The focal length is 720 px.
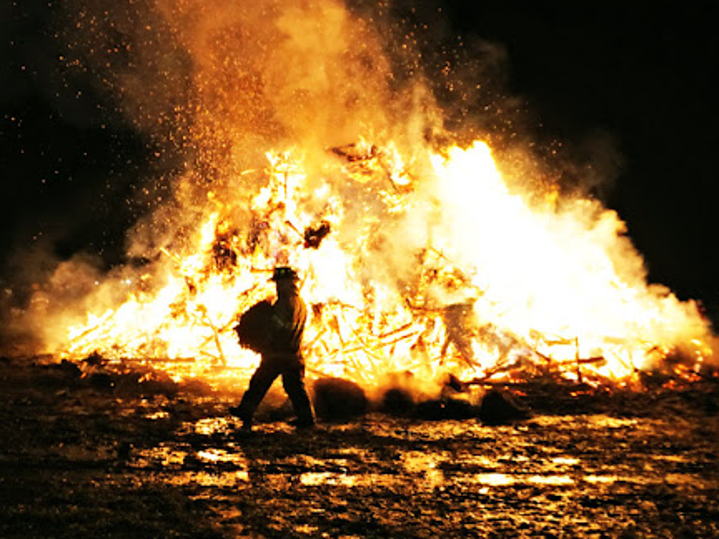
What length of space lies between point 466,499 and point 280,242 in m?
8.09

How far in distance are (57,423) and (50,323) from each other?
18.7 metres

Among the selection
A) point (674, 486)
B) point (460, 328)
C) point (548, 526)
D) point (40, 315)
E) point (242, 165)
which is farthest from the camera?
point (40, 315)

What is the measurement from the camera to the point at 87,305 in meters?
31.1

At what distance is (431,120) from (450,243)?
2.55 metres

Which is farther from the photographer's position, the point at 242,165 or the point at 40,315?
the point at 40,315

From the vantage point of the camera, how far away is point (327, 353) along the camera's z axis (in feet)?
39.1

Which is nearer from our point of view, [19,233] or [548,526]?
[548,526]

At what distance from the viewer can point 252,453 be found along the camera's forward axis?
22.6ft

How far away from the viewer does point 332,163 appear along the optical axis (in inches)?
516

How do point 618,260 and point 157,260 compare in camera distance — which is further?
point 157,260

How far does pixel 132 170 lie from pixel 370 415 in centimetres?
3705

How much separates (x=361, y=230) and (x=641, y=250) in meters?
33.5

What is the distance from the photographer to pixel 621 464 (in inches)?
253

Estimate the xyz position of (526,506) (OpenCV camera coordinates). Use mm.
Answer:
(1244, 1763, 5239)

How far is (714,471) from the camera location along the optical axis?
20.2 ft

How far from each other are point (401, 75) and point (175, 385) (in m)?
7.11

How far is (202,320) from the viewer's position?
1348 cm

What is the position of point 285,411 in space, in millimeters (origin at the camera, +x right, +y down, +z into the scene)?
(-911, 1752, 8757)

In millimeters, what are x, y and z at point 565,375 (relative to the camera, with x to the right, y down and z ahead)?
(3260, 1675, 11243)

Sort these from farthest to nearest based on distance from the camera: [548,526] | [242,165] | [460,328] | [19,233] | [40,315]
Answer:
[19,233] > [40,315] > [242,165] > [460,328] > [548,526]

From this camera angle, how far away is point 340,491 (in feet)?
18.4

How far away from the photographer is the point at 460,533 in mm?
4693
